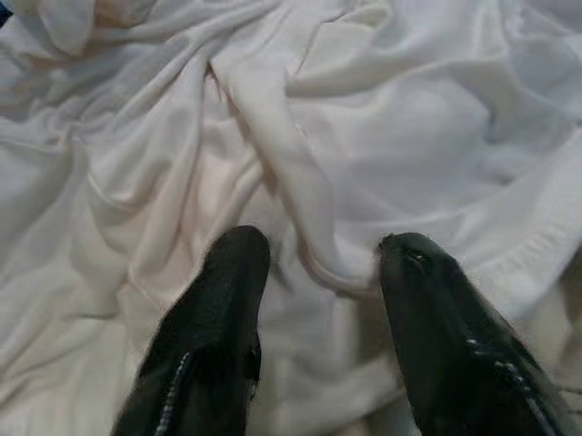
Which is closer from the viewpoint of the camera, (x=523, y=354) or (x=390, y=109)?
(x=523, y=354)

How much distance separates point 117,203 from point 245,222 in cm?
4.7

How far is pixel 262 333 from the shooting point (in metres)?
0.11

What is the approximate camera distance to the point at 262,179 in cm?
11.8

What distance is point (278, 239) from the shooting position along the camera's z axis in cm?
11.3

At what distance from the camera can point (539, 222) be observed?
0.11 m

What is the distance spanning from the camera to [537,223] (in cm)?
11.5

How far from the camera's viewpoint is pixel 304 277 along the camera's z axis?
10.9 centimetres

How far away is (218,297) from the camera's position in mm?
71

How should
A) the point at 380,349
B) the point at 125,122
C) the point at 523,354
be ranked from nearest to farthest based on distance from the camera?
1. the point at 523,354
2. the point at 380,349
3. the point at 125,122

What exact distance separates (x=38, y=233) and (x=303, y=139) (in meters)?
0.12

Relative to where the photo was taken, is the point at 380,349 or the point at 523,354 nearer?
the point at 523,354

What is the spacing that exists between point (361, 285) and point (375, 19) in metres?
0.09

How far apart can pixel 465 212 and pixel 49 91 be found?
157mm

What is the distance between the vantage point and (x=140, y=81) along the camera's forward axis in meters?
0.14

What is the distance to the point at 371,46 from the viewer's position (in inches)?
4.56

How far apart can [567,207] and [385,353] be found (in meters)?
0.07

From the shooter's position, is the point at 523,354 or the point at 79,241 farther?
the point at 79,241

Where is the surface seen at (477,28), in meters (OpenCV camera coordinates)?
(0.062, -0.064, 0.124)

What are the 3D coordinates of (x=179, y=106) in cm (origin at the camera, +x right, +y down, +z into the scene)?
(-4.0, -3.9, 12.9)

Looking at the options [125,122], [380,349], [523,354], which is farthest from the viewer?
[125,122]

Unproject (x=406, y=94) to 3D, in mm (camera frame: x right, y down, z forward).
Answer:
(35, -38, 115)
